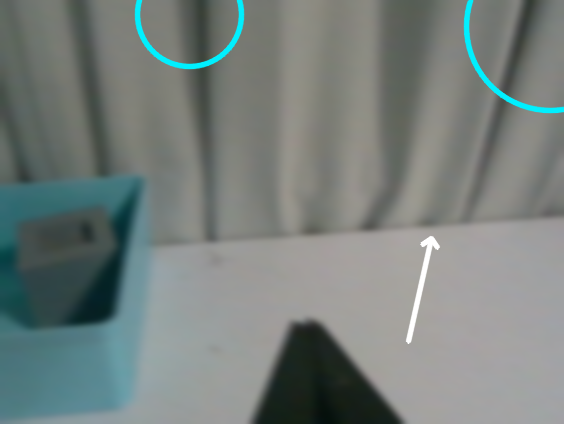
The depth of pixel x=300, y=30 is forty-six centimetres.
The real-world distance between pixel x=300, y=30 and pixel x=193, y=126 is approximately fifteen centimetres.
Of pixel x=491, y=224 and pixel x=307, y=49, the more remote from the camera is pixel x=491, y=224.
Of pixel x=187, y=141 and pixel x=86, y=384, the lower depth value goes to pixel x=86, y=384.
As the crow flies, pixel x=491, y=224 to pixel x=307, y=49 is thirty-four centimetres.
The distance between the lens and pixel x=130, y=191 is fifty-three centimetres.
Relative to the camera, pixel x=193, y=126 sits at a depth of fifty-two centimetres.
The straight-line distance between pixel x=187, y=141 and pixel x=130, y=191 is eight centimetres.
